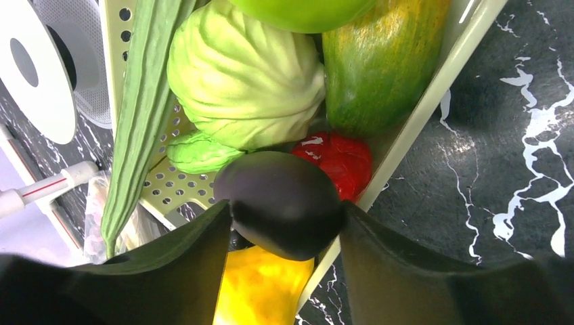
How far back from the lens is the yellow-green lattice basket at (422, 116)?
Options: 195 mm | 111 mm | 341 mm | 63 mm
111 mm
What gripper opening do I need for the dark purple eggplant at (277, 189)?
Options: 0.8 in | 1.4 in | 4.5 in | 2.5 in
2.5 in
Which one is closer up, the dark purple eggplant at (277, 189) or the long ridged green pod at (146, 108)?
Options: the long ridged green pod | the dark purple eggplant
the dark purple eggplant
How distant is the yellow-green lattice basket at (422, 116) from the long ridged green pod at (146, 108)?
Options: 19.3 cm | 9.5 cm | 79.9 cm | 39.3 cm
19.3 cm
